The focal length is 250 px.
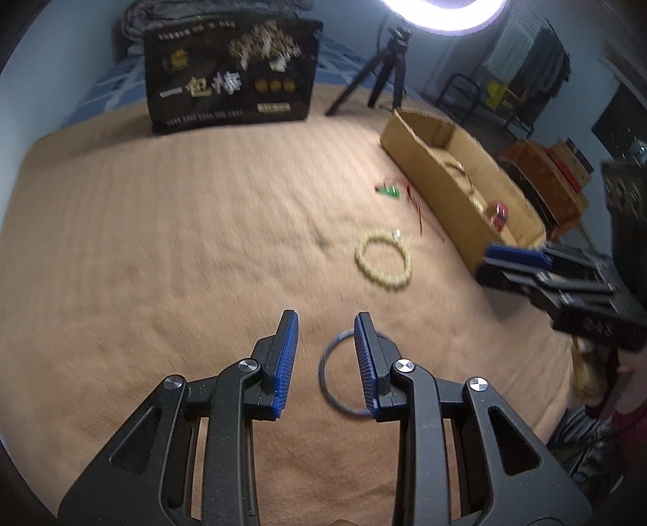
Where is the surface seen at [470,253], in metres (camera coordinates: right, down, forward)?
(0.171, -0.002, 0.256)

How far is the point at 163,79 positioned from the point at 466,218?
15.99 inches

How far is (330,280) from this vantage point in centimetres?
21.4

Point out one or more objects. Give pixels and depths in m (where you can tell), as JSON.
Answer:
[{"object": "cream bead bracelet", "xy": [383, 259]}, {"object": "red cord", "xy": [390, 191]}, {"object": "black printed bag", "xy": [231, 77], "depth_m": 0.253}, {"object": "thin blue bangle", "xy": [328, 374]}, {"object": "cardboard box", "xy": [437, 187], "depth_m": 0.275}, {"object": "tripod", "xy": [384, 65], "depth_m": 0.328}]

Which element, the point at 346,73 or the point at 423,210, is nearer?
the point at 423,210

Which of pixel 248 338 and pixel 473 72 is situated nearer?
pixel 248 338

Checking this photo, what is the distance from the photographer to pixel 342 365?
7.00 inches

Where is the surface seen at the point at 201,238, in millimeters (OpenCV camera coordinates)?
(-109, -16, 203)

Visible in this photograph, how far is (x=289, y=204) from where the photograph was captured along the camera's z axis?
0.25 metres

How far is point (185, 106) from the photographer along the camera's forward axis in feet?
0.83

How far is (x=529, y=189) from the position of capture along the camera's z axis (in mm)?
1263

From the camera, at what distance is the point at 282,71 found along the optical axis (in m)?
0.27

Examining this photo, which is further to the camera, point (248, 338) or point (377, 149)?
point (377, 149)

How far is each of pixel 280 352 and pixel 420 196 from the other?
0.29 m

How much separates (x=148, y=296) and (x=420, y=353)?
23.5 centimetres

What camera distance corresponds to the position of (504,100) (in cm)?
145.4

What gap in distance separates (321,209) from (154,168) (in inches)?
8.06

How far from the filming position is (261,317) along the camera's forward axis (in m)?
0.18
